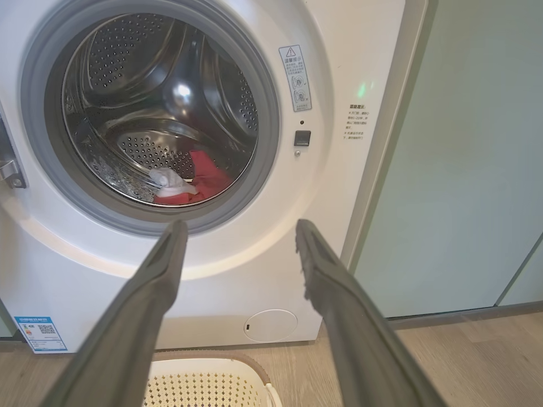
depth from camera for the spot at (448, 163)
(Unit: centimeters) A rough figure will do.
about 45 centimeters
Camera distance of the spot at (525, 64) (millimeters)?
about 392 millimeters
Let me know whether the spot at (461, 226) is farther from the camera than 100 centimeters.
no
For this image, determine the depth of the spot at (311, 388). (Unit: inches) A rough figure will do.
about 22 inches
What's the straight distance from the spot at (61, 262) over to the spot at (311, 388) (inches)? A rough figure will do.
about 21 inches
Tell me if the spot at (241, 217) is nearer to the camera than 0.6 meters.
yes
